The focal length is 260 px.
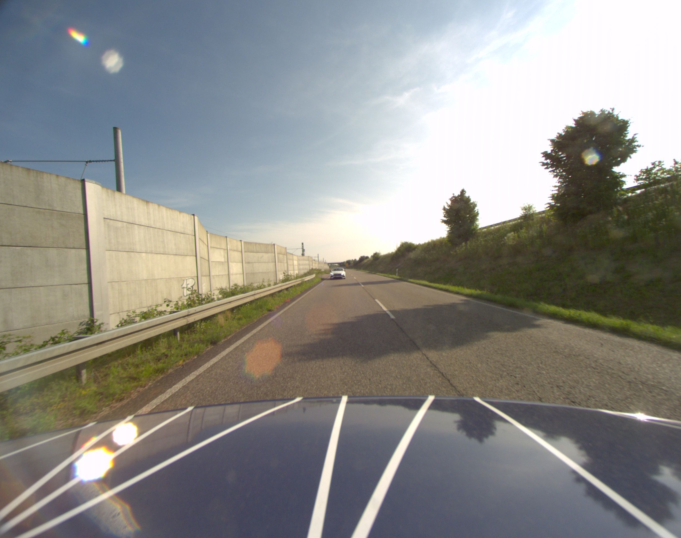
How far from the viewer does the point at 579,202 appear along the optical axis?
1336 centimetres

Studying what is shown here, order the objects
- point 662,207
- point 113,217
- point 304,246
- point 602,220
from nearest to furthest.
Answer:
point 113,217, point 662,207, point 602,220, point 304,246

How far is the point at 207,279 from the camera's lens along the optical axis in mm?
16433

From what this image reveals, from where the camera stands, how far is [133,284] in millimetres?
9103

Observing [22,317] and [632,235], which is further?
[632,235]

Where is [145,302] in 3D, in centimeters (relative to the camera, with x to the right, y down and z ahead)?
(-715, 124, 957)

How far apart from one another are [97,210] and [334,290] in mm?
12384

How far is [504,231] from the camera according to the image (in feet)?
71.9

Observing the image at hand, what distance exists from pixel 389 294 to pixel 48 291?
41.4 feet

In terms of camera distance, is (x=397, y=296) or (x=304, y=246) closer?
(x=397, y=296)

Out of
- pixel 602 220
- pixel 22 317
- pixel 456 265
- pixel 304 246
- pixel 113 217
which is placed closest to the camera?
pixel 22 317

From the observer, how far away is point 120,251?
8.69 metres

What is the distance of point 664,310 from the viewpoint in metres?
6.46

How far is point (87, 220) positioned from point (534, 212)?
26.8 meters

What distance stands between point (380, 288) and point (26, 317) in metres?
15.5

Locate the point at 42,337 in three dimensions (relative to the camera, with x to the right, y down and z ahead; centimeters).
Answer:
(-760, 175, 671)

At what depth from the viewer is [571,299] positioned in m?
8.96

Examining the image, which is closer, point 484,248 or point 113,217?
point 113,217

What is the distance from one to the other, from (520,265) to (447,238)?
2171 cm

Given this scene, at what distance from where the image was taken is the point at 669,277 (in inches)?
282

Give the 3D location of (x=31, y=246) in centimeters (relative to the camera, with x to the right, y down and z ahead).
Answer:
(-777, -55, 662)

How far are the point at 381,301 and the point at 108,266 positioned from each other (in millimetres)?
9809

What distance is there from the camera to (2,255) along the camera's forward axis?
245 inches
